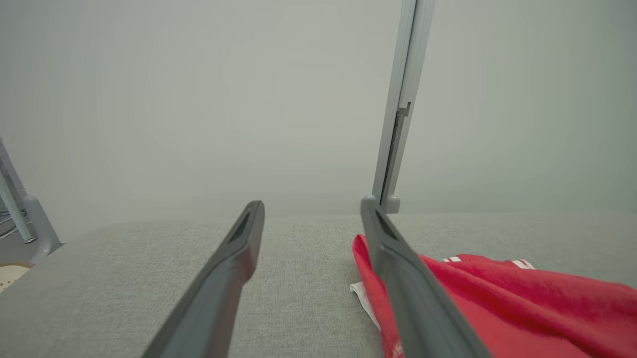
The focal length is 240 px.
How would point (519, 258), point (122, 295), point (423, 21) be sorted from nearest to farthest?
point (122, 295) < point (519, 258) < point (423, 21)

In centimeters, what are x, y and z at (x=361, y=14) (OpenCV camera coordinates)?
(9.3, -38.6, 52.2)

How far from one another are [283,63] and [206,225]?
405 mm

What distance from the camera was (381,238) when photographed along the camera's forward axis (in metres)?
0.084

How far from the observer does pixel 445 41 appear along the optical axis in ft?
1.816

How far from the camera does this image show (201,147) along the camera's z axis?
63.1 cm

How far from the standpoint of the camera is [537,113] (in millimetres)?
643

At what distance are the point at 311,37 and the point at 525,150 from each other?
0.675m

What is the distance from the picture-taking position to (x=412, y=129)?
2.125 ft

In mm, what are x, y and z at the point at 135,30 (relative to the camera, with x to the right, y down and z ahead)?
(-393, -346, 502)

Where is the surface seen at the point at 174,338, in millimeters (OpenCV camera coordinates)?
(-31, 32, 52)

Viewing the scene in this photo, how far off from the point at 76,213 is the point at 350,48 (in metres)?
0.882

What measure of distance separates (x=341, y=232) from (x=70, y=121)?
2.348ft

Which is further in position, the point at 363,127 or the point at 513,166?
the point at 513,166

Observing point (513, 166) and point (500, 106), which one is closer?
point (500, 106)

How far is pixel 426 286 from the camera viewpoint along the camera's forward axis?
0.218ft

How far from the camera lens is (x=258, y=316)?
21.8 cm

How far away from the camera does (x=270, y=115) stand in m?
0.607

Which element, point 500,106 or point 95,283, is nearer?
point 95,283

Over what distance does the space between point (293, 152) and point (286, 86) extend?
167 millimetres

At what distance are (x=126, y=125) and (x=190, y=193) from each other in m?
0.225

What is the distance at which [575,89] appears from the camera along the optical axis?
24.25 inches

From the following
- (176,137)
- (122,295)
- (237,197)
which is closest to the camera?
(122,295)
